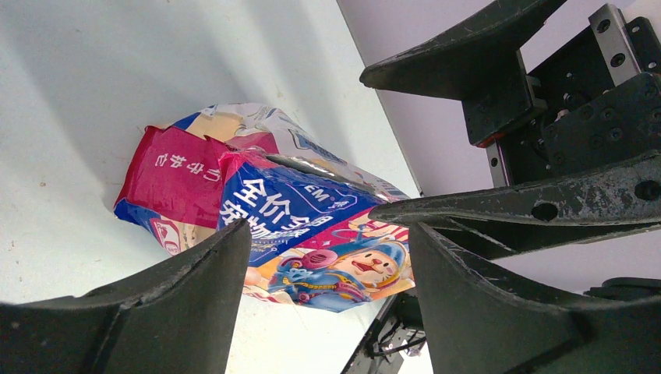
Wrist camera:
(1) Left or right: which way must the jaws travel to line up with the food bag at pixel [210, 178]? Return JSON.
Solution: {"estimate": "left"}
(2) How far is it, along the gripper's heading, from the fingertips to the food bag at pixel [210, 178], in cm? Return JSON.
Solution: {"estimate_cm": 12.7}
